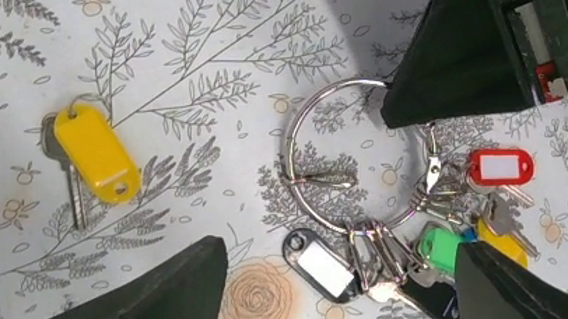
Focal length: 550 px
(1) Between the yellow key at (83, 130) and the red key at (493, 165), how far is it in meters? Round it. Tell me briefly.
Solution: Estimated: 0.22 m.
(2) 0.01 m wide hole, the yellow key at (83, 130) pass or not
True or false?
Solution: False.
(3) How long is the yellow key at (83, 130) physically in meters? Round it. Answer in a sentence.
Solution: I'd say 0.05 m.
